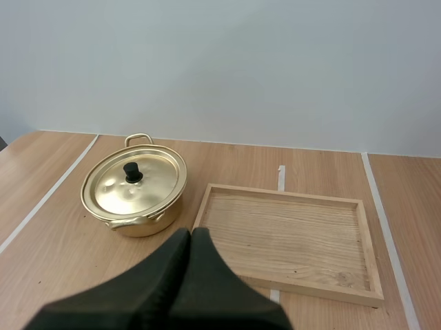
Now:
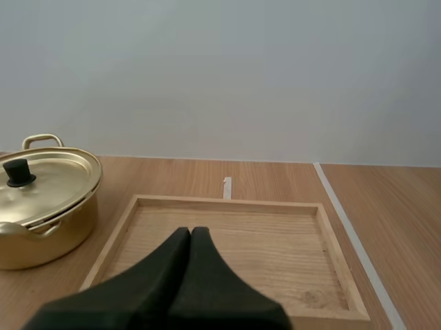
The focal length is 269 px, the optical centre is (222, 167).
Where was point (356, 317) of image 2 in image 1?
[374, 296]
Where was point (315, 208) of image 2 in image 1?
[356, 204]
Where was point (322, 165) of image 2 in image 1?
[369, 155]
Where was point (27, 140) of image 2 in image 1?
[127, 139]
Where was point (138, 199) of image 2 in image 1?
[212, 188]
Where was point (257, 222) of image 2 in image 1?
[305, 212]
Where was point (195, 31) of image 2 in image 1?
[259, 42]
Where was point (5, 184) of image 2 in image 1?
[124, 180]
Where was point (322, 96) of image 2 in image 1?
[376, 97]
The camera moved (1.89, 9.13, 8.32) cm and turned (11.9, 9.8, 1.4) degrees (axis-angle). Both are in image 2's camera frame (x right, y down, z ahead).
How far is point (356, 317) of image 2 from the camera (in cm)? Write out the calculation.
Same point in image 1: (374, 296)
Lens distortion: small
Without the rotation = (374, 296) rotated by (-11.9, -9.8, -1.4) degrees = (337, 355)
Parallax in y = 355 - 317 = 38 px
Pixels from centre = 355 - 167 = 188 px
Depth = (focal length * move down - pixels from centre * move ahead) / parallax = (269 * 9.13 - 188 * 8.32) / 38 = (2455.97 - 1564.16) / 38 = 891.81 / 38 = 23.5 cm
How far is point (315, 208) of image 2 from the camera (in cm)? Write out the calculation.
Same point in image 1: (356, 204)
Lens distortion: small
Without the rotation = (356, 204) rotated by (-11.9, -9.8, -1.4) degrees = (309, 256)
Parallax in y = 256 - 208 = 48 px
Pixels from centre = 256 - 167 = 89 px
Depth = (focal length * move down - pixels from centre * move ahead) / parallax = (269 * 9.13 - 89 * 8.32) / 48 = (2455.97 - 740.48) / 48 = 1715.49 / 48 = 35.7 cm
